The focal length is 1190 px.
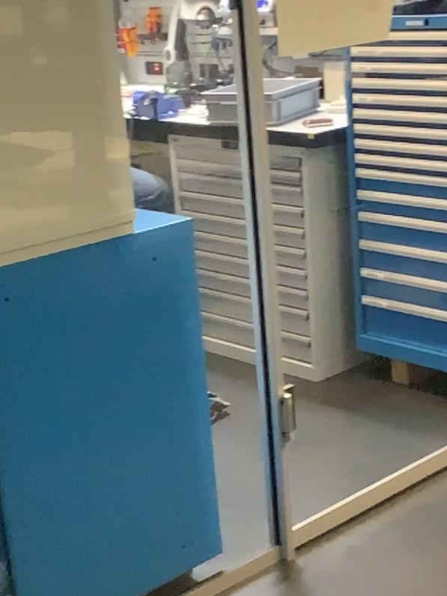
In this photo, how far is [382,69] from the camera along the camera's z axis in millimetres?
3869

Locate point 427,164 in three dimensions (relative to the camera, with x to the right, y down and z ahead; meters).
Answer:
(0.66, -0.43, 3.81)

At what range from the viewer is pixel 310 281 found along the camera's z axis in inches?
166

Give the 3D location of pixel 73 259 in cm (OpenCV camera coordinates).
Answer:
(-31, -8, 251)

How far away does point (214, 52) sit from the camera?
4.55m

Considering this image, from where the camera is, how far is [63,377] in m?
2.55

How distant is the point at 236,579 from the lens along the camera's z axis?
9.59 feet

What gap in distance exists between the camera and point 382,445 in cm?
366

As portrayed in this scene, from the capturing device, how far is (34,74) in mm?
2367

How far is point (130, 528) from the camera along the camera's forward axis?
2742mm

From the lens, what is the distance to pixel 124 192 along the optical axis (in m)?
2.59
